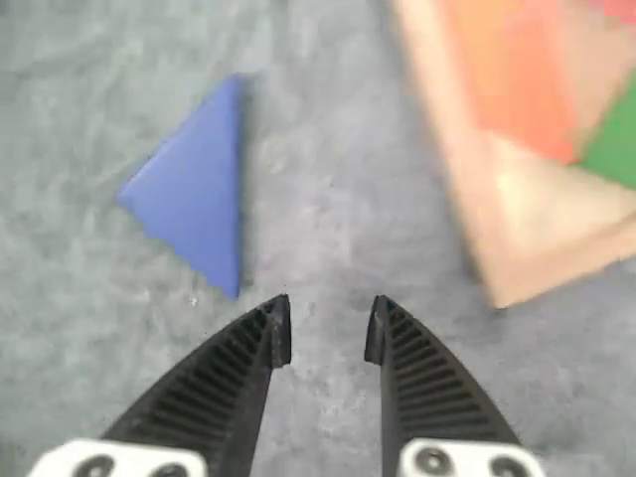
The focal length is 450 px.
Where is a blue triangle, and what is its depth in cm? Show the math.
Position in the image: (184, 194)
Endpoints: (123, 186), (240, 187)
Span in pixels = sqrt((240 - 123)**2 + (187 - 186)**2) = 117 px
Physical span ~ 3.6 cm
Depth = focal length * physical span / span in pixels = 450 * 3.6 / 117 = 13.8 cm
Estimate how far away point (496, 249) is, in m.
0.16
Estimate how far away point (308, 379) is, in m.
0.17
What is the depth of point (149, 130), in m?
0.14
